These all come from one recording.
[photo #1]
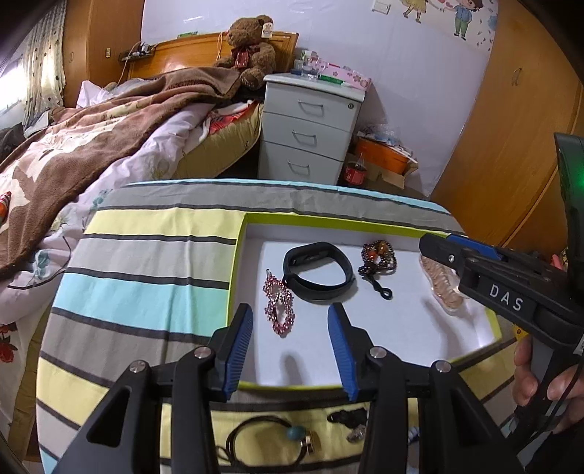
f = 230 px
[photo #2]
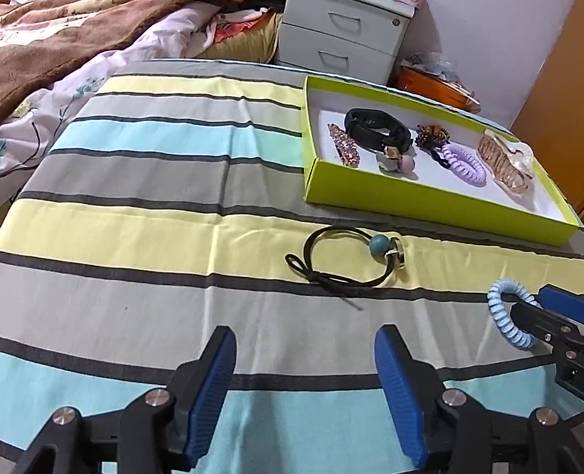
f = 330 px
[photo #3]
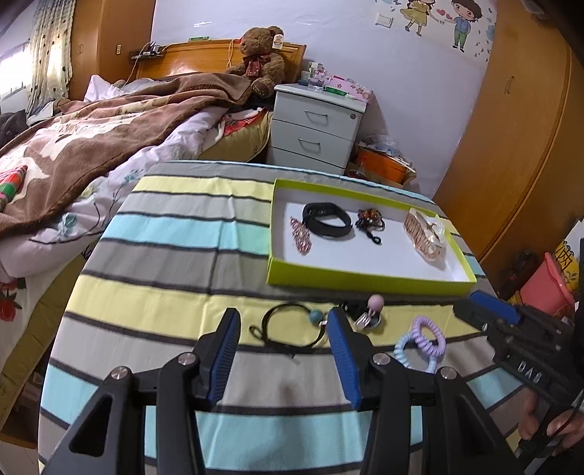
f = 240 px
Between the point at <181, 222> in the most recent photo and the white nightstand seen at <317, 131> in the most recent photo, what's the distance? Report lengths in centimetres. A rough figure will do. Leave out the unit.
87
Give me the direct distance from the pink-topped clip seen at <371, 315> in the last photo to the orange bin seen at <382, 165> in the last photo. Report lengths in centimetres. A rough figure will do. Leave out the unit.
116
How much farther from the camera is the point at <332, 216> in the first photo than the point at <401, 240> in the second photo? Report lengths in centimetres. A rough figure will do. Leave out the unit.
6
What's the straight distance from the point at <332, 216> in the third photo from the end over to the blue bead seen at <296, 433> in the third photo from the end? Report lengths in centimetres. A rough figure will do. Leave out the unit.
23
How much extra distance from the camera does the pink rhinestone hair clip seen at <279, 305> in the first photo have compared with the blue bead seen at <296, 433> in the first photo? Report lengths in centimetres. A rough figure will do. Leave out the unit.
7
